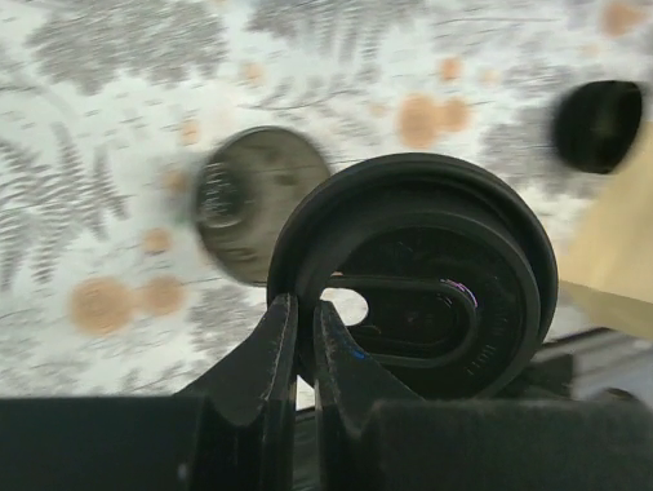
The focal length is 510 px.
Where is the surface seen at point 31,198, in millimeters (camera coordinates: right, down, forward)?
(-180, -29, 302)

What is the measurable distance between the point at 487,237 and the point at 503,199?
14 millimetres

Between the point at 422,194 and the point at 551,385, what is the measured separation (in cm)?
47.0

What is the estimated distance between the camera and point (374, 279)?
140 millimetres

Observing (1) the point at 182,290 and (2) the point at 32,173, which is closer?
(2) the point at 32,173

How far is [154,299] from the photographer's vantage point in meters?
0.348

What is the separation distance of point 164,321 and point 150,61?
0.574ft

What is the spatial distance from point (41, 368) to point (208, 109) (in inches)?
8.02

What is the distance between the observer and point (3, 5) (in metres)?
0.280

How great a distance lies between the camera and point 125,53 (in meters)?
0.315

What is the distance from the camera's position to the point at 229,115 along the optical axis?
35.4 cm

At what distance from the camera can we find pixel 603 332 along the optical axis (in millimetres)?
618

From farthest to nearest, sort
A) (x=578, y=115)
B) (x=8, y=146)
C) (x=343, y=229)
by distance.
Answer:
(x=578, y=115) > (x=8, y=146) > (x=343, y=229)

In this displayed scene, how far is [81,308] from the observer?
0.326 meters

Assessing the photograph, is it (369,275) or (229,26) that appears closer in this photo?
(369,275)

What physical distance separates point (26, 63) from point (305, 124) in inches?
7.32

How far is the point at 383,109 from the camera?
415 mm

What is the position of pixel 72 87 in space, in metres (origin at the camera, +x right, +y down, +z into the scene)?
(-0.155, -0.097, 0.303)

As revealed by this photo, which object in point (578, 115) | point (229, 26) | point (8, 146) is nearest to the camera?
point (8, 146)

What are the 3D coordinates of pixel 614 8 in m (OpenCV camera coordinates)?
(0.299, -0.246, 0.532)

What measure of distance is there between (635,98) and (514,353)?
0.450m

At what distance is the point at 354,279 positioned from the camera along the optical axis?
139 mm

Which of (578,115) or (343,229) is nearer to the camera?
(343,229)
